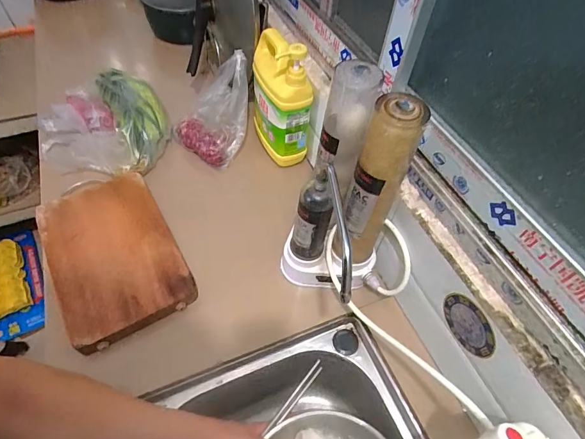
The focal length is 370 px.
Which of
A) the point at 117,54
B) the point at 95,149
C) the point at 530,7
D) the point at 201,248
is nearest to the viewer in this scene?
the point at 530,7

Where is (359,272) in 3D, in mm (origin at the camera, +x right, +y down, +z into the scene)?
(104, 81, 576)

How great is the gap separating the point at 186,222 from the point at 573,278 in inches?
38.03

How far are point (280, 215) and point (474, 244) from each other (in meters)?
0.652

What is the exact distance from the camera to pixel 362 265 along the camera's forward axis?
572mm

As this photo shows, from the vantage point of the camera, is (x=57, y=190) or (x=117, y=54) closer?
(x=57, y=190)

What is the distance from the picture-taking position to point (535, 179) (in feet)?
1.235

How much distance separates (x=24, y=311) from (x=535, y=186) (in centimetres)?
148.2

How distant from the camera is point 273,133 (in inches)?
27.01

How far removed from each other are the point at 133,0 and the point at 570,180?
3.672 ft

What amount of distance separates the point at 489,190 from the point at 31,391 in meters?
0.519

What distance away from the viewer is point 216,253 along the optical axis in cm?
117.9

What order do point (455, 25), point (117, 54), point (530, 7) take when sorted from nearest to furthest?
point (530, 7) < point (455, 25) < point (117, 54)

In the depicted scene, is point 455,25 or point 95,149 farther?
point 95,149

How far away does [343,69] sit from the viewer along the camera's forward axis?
405 mm

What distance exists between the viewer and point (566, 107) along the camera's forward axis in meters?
0.329

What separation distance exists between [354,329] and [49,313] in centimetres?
118.4

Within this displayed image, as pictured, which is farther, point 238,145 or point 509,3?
point 238,145

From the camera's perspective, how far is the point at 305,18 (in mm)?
665

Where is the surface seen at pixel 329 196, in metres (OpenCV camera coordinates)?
(0.045, -0.029, 0.458)

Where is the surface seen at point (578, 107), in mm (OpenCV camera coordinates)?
(245, -96, 319)

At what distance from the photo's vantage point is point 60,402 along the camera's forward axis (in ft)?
1.226

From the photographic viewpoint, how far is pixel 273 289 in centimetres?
119.8
